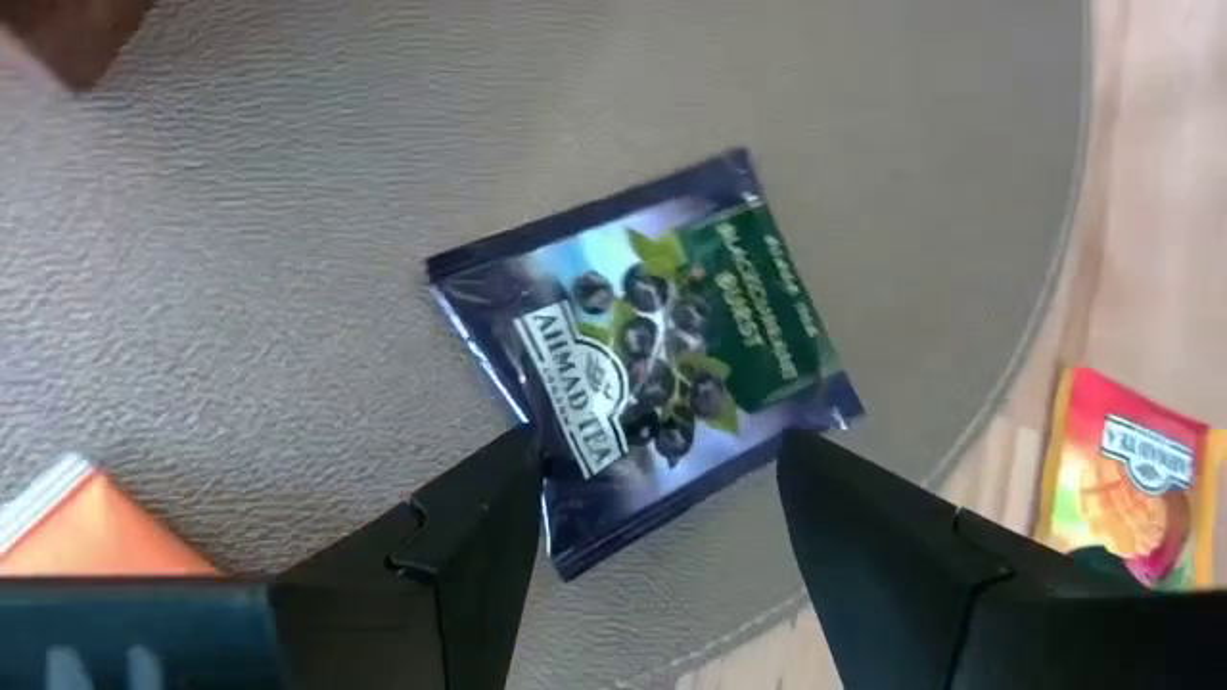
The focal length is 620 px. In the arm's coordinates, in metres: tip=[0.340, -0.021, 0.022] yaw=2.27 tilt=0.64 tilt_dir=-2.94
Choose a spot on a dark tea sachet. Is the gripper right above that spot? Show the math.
Dark tea sachet: pixel (645, 359)
Going straight down, the gripper lands at: (651, 460)
Offset right in the picture ≈ -0.002 m
Offset up in the picture ≈ 0.020 m
Picture right, in the arm's axes = (cos(yaw), sin(yaw)) = (cos(2.27), sin(2.27)) = (-0.644, 0.765)
Picture up, in the arm's axes = (-sin(yaw), cos(yaw)) = (-0.765, -0.644)
Move = offset right × picture right + offset up × picture up = -0.002 × (-0.644, 0.765) + 0.020 × (-0.765, -0.644) = (-0.014, -0.014) m
Target = tip + move = (0.340, -0.021) + (-0.014, -0.014) = (0.326, -0.035) m
Length of the move = √((-0.014)² + (-0.014)²) = 0.01980 m
Lined up (within 0.02 m)? 0.01980 < 0.02, so yes
